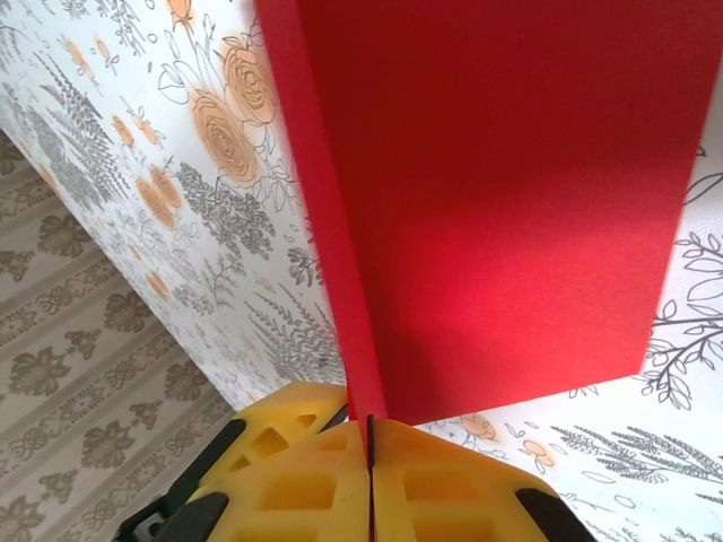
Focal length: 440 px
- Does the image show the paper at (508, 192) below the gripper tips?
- no
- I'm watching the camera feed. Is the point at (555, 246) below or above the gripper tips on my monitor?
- above
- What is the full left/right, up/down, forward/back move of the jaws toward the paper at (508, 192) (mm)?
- 30 millimetres to the right, then 47 millimetres up, then 24 millimetres forward
